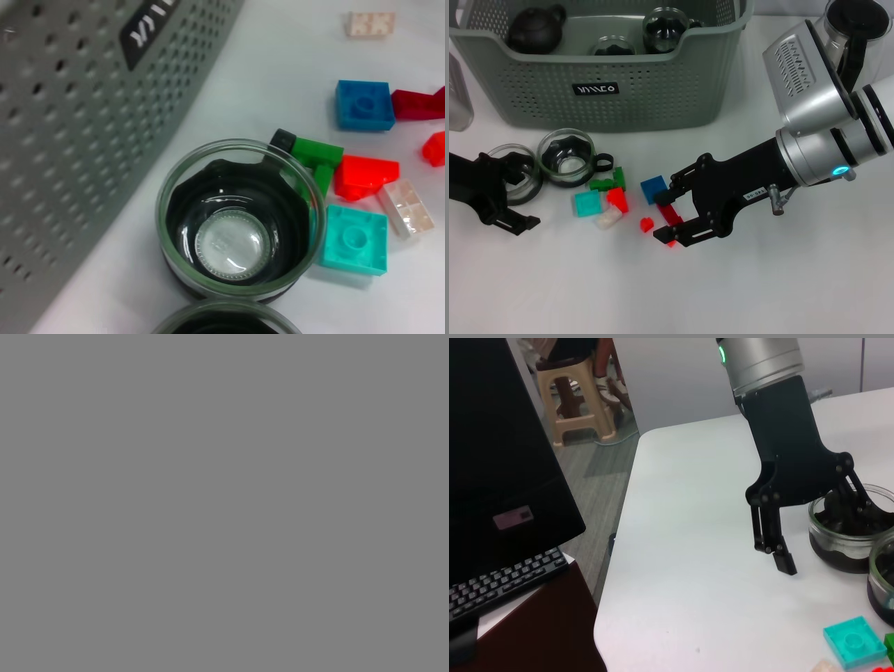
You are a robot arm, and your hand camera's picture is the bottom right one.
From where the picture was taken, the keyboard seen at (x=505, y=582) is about 72.0 cm away.
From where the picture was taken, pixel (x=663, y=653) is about 33.9 cm away.
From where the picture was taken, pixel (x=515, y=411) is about 50.7 cm away.
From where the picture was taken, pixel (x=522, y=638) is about 72.6 cm away.
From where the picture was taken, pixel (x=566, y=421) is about 229.1 cm away.
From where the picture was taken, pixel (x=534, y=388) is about 273.9 cm away.
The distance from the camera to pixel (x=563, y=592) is 75.6 cm.
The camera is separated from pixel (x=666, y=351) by 69.9 cm.
